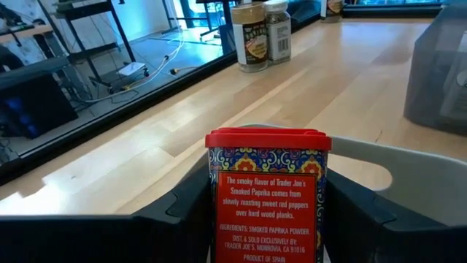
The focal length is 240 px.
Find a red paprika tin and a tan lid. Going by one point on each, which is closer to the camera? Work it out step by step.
Red paprika tin: at (268, 161), depth ≈ 7.7 cm
Tan lid: at (246, 12), depth ≈ 38.5 cm
Comparison: 7.7 < 38.5
Closer to the camera: red paprika tin
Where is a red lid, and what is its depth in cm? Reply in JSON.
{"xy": [226, 137], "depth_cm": 7.9}
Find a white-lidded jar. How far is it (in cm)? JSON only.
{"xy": [278, 17], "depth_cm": 41.4}
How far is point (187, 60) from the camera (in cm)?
338.2
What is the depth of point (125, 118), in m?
0.367
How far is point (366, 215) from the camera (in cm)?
6.2
